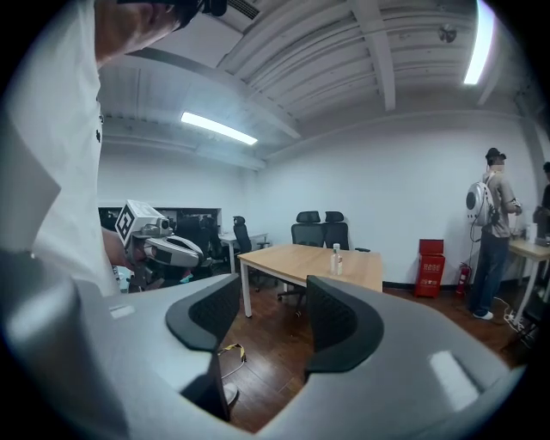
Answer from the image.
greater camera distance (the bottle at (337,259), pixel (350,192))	pixel (350,192)
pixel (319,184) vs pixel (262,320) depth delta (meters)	0.75
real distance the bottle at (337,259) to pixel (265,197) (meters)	1.97
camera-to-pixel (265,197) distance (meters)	2.48
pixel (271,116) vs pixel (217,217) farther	pixel (217,217)
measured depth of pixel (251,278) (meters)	1.98
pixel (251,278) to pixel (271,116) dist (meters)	2.35
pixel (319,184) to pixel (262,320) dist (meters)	1.85
